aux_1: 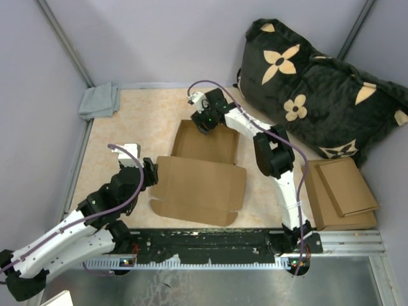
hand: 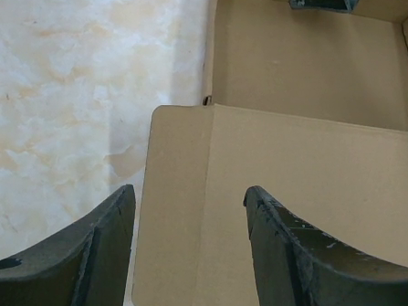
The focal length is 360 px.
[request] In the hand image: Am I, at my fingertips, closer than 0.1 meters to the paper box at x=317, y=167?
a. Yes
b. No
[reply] b.
